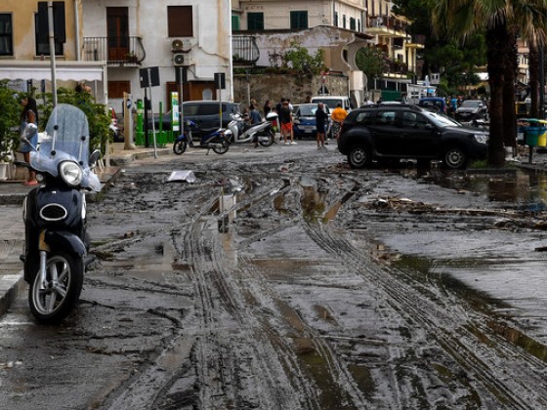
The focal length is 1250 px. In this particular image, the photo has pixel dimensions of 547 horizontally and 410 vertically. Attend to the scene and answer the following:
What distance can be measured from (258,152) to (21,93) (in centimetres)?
1793

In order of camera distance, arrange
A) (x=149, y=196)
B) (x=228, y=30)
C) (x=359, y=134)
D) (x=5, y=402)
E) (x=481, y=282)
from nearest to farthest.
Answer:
(x=5, y=402) < (x=481, y=282) < (x=149, y=196) < (x=359, y=134) < (x=228, y=30)

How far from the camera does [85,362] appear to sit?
840 cm

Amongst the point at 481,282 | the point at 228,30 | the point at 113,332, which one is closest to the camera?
the point at 113,332

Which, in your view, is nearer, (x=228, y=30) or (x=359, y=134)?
(x=359, y=134)

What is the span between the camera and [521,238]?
52.1 feet

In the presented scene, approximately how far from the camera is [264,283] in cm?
1196

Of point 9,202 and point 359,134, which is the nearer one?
point 9,202

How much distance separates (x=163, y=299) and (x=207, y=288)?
702 millimetres

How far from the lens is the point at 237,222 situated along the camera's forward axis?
18540mm

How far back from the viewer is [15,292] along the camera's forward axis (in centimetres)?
1113

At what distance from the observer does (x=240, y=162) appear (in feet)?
117

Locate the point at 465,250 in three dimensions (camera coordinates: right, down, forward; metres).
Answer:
(2.27, 0.54, 14.67)

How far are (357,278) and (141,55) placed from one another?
50.0m

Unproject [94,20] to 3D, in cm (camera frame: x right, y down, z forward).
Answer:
(-880, -910, 6198)

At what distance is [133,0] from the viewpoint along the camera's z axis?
61.7 meters

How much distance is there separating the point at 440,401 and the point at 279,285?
497 cm

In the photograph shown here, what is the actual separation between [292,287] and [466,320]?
8.00ft

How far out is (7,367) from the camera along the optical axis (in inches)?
329

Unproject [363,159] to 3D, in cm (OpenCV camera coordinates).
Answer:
(234, -118, 3229)

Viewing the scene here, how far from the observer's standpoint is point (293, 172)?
3080cm

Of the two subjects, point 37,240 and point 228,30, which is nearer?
point 37,240

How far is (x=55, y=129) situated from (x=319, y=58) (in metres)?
62.0
